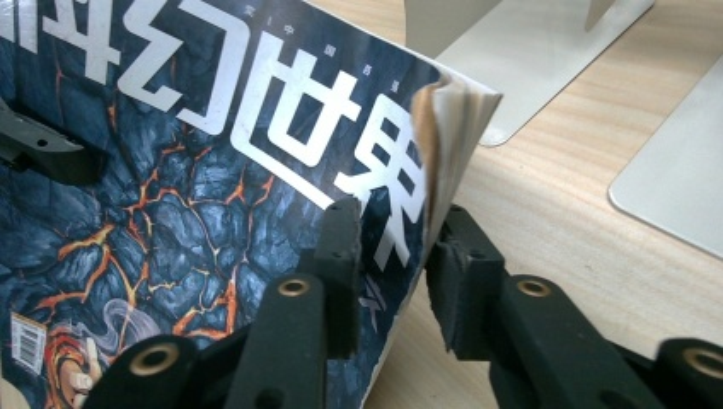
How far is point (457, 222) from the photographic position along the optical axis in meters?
0.088

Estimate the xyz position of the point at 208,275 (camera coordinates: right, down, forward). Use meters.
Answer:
(-0.060, 0.028, 0.146)

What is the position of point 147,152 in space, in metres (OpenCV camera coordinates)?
(-0.081, -0.020, 0.140)

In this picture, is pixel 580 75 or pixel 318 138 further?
pixel 580 75

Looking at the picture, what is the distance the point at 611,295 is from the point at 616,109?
9.8 centimetres

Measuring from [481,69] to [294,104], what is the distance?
0.508 feet

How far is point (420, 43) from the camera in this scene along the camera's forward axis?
23.9 cm

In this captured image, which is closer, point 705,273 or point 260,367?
point 260,367

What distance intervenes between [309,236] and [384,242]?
3.8 cm

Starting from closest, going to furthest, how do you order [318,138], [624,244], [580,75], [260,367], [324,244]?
[260,367]
[324,244]
[318,138]
[624,244]
[580,75]

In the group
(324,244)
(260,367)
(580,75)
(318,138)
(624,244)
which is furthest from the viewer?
(580,75)

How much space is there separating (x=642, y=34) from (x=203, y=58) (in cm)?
22.8

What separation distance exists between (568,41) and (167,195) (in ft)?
0.763

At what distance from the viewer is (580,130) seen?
7.43 inches

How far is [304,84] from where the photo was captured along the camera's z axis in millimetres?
124

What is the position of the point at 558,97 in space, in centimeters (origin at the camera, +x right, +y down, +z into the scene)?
(10.9, -5.9, 20.3)

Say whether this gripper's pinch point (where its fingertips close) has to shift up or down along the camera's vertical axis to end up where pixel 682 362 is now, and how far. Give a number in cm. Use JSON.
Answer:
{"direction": "down", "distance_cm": 1.7}

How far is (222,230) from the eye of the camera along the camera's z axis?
141 mm

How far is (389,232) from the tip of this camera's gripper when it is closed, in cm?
1.7

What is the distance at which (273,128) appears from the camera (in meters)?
0.130

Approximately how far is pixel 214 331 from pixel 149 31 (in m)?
0.113

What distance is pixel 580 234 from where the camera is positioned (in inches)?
6.42

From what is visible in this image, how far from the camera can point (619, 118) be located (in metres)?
0.184

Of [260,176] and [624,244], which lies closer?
[260,176]

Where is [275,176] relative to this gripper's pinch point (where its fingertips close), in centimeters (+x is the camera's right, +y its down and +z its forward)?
(-3.9, -1.6, 2.1)

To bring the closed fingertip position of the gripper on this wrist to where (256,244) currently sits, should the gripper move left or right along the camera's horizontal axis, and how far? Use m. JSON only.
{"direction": "left", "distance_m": 0.048}

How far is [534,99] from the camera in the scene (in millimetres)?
207
